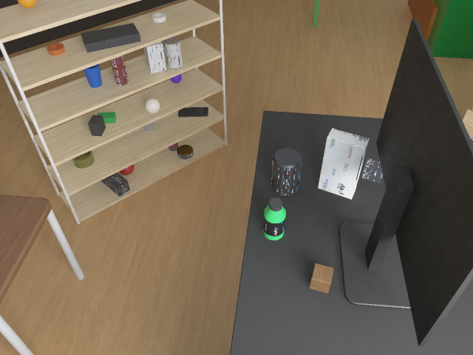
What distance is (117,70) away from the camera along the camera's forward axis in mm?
1721

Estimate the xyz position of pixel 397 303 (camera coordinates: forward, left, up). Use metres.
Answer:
(0.886, -0.335, -0.263)

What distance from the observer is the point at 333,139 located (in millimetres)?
1005

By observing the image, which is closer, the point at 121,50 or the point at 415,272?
the point at 415,272

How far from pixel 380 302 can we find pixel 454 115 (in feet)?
1.478

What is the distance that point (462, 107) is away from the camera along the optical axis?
255.8 centimetres

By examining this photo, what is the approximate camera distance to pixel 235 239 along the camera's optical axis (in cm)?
189.0

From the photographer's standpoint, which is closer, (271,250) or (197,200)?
(271,250)

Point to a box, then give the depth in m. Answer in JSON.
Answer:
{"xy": [342, 163], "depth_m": 1.039}

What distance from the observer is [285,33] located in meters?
3.247

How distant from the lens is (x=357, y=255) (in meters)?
0.971

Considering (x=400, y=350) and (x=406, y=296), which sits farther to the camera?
(x=406, y=296)

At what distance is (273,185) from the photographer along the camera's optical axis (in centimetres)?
111.0

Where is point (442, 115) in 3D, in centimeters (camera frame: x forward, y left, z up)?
(64.6, -31.3, 9.4)

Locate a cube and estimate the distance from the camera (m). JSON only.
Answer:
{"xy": [321, 278], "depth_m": 0.895}

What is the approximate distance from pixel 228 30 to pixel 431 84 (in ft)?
9.191

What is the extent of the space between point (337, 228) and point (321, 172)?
0.148 metres

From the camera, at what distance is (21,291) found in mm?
1718

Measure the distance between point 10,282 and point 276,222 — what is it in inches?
32.44
